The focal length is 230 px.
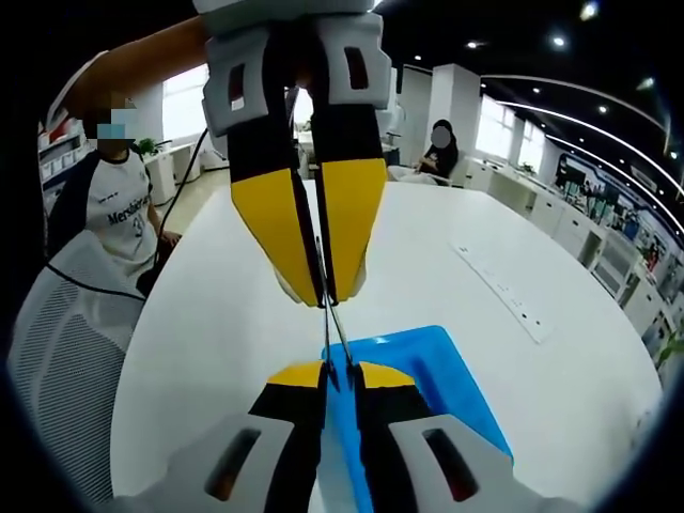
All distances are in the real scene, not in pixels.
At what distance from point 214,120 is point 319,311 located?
249 millimetres

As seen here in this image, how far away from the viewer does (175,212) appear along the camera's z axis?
2261mm

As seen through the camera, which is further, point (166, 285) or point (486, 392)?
point (166, 285)

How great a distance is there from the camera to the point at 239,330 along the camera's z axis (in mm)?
241

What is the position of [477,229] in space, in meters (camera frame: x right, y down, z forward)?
(0.366, -0.089, 0.543)

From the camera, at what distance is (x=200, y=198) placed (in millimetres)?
2631

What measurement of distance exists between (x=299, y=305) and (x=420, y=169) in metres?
2.308

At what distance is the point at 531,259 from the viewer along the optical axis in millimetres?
444

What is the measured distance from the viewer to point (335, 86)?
0.063 metres

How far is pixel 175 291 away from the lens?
27.5 centimetres

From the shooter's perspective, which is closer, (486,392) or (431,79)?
(486,392)

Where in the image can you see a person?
[112,204]

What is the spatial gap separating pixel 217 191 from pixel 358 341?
2.266ft

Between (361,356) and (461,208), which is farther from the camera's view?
(461,208)

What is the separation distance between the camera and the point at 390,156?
7.651ft

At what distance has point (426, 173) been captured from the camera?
2.100 metres

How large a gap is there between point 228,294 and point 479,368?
0.343 meters

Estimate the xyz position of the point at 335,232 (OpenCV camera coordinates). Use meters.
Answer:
(-0.003, -0.009, 0.070)
